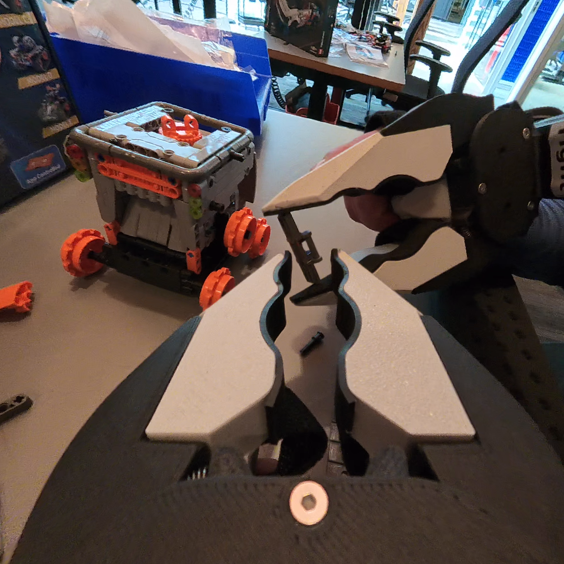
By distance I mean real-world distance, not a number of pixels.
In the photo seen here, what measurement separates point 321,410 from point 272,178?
31.5 cm

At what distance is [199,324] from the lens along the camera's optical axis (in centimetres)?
9.4

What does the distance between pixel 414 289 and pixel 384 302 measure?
7.3cm

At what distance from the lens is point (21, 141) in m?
0.320

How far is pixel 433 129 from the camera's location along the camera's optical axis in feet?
0.481

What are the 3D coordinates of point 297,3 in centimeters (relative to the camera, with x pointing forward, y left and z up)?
(142.4, -7.6, 125.2)

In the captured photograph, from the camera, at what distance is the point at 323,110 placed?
1.568 metres

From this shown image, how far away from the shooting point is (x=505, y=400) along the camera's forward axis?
0.211 feet

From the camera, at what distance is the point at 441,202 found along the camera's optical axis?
176 millimetres

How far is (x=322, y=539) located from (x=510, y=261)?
35.4cm

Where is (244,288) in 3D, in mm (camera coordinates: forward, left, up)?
(108, 12, -2)

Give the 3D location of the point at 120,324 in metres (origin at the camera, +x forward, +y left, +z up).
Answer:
(0.250, 0.121, -0.033)

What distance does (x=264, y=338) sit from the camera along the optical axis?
87 mm

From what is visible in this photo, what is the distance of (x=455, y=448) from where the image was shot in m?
0.057

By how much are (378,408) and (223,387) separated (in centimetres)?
3.5

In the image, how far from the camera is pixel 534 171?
16.6 centimetres

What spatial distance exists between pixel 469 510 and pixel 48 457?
22.2 centimetres

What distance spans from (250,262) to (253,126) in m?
0.232
